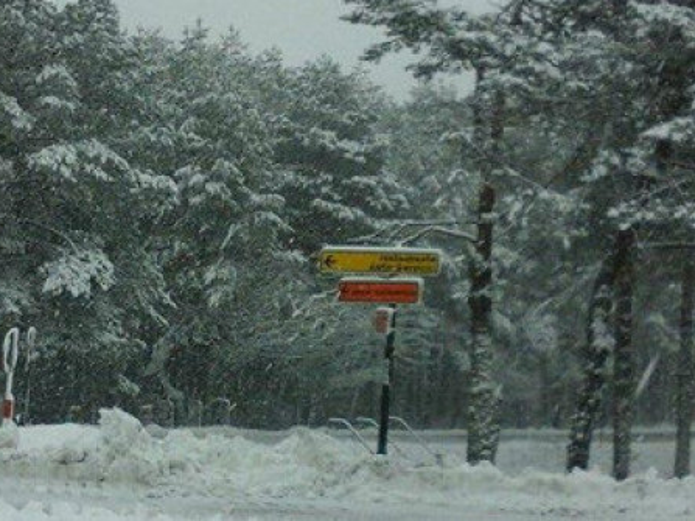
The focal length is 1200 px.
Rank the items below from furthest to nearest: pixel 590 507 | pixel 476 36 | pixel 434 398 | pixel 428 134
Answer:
pixel 434 398 > pixel 428 134 > pixel 476 36 > pixel 590 507

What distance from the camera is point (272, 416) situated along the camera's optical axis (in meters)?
44.7

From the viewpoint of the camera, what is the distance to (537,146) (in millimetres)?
23051

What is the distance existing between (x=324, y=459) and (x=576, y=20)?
9882 mm

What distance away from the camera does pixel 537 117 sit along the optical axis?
2101 cm

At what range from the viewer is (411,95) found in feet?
183

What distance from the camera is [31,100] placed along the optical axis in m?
29.8

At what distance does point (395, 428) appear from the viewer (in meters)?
44.4

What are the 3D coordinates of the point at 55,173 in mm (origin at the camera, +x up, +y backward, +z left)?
(2139, -28892, 7156)

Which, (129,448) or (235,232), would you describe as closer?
(129,448)

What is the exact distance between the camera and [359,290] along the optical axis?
15778mm

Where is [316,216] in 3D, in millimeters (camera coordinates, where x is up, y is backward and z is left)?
(1396, -38555, 1006)

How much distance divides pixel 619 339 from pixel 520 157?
3653 mm

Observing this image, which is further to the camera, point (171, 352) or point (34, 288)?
point (171, 352)

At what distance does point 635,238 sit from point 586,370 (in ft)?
8.68

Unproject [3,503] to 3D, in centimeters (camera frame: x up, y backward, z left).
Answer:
(-218, -1053, 308)

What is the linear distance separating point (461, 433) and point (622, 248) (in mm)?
22342

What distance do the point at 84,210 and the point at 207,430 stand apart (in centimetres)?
692

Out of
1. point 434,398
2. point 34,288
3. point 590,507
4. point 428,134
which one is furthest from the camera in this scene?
point 434,398

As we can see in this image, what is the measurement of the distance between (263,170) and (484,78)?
662 inches

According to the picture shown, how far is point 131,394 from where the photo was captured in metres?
34.9

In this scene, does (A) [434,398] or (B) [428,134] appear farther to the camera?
(A) [434,398]

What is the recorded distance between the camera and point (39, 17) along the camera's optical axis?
30.5 m
